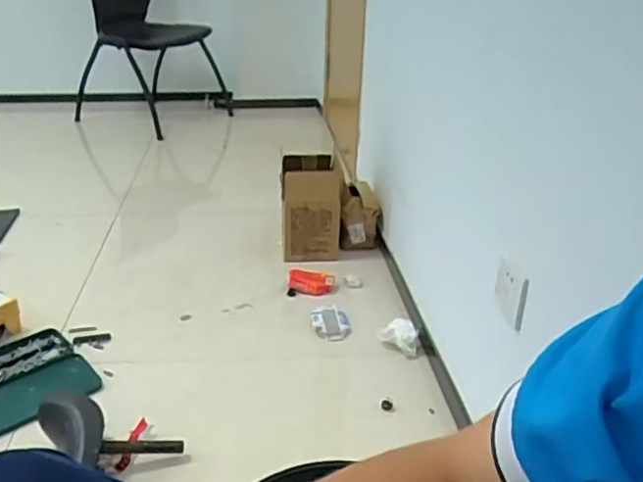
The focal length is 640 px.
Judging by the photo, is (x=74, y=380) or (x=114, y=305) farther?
(x=114, y=305)

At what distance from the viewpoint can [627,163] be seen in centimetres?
66.0

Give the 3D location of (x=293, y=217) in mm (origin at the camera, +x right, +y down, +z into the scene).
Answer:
(-71, -58, 1604)

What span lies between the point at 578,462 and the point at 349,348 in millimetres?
1069

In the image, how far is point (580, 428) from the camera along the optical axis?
27.9 cm

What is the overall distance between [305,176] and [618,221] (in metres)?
0.91

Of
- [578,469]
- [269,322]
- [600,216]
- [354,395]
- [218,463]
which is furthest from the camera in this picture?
[269,322]

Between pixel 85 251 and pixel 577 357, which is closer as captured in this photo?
pixel 577 357

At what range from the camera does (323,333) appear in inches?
54.10

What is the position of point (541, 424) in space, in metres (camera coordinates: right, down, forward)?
(0.099, 0.083, 0.296)

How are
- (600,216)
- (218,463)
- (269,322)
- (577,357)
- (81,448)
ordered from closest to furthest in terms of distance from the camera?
(577,357) < (600,216) < (81,448) < (218,463) < (269,322)

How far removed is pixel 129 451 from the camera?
1029mm

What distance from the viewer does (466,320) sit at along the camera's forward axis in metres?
1.13

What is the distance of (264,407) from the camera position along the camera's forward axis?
1171mm

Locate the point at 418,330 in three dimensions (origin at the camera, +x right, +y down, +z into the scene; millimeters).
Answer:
(205, 192, 1376)

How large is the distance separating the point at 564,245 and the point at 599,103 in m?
0.23

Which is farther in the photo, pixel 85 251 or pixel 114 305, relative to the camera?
pixel 85 251

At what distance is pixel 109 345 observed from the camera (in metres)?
1.33

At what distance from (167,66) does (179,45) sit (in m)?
0.15

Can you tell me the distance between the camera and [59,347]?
130.6 centimetres

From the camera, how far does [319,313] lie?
1.42 metres

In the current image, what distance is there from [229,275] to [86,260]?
1.431ft
